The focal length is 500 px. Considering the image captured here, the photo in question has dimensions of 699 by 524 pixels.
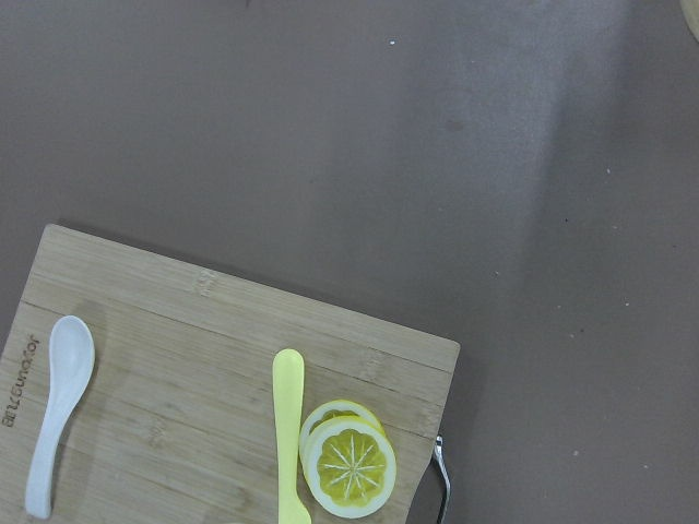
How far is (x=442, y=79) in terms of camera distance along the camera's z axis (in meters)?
0.376

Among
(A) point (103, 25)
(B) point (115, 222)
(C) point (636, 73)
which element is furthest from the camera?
(A) point (103, 25)

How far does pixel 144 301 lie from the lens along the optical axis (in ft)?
1.230

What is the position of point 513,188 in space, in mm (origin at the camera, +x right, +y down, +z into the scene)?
(115, -51, 357)

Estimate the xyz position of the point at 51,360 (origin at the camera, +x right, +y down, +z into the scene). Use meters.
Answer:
(-0.217, 0.073, 0.366)

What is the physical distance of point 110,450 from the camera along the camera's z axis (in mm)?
364

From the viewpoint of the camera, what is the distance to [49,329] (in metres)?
0.385

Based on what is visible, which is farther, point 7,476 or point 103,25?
point 103,25

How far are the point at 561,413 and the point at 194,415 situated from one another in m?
0.251

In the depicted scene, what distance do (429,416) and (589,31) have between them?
295 mm

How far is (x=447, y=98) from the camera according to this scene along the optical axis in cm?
37.3

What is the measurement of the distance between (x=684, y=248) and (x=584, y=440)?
143 mm

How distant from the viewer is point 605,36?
1.184 ft

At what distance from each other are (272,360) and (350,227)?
11.1 cm

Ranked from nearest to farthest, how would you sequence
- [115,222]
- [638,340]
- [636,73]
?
[638,340] → [636,73] → [115,222]

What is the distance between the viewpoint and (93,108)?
419 mm

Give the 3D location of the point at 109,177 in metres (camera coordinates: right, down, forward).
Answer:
(-0.195, -0.067, 0.409)

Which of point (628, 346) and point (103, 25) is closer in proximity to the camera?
point (628, 346)

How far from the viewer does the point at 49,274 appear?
0.391 m

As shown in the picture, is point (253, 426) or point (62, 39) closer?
point (253, 426)

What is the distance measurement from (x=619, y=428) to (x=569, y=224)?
0.452 ft

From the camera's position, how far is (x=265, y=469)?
343 mm

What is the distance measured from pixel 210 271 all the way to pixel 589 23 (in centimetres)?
32.9
